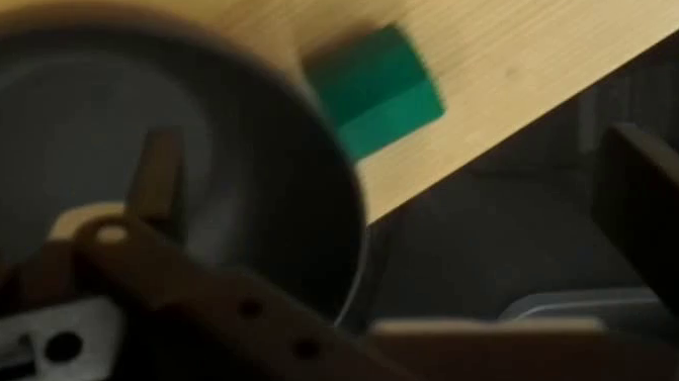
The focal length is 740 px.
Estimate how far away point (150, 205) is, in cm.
12.1
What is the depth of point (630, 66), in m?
1.483
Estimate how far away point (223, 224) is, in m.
0.281
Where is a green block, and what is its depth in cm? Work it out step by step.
Location: (370, 81)
Edges: (351, 46), (400, 138)
Apparent size = sqrt((400 - 351)^2 + (138 - 46)^2) = 104 px
Actual size: about 3.8 cm
Distance = focal length * actual size / apparent size = 740 * 3.8 / 104 = 27.0 cm
